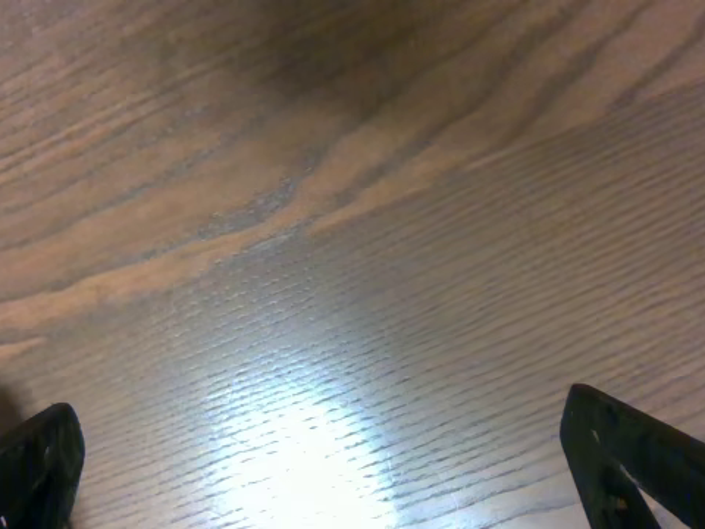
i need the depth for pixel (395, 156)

Around 21.4 centimetres.

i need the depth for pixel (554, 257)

Around 22.1 centimetres.

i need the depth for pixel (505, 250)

Around 22.0 centimetres.

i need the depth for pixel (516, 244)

Around 22.0 centimetres.

